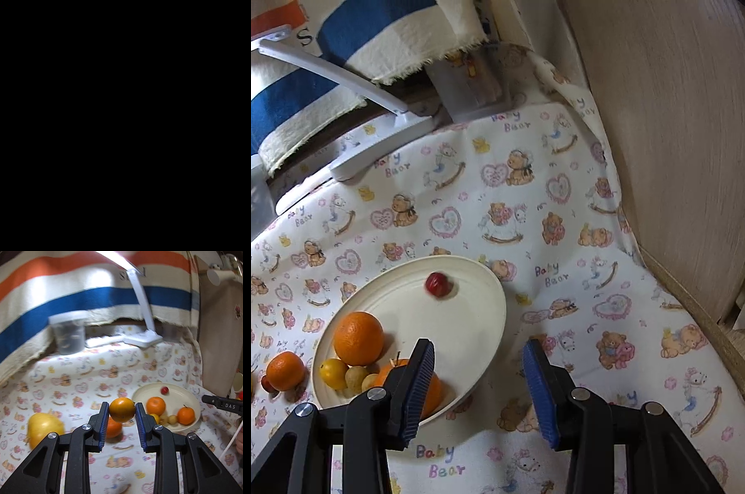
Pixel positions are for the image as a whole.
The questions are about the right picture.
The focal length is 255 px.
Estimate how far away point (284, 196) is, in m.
0.27
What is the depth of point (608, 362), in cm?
16.1
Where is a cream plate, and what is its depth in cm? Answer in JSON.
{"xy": [479, 290], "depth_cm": 22.7}
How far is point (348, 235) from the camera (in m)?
0.27
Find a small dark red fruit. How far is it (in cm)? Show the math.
Pixel: (438, 284)
Endpoints: (427, 276), (450, 293)
Apparent size = √((450 − 427)² + (293 − 276)²) = 29 px
Actual size ≈ 2.7 cm
Distance from the camera = focal length × actual size ÷ apparent size = 255 × 2.7 ÷ 29 = 23.7 cm
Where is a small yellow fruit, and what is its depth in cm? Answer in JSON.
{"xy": [334, 373], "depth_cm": 18.1}
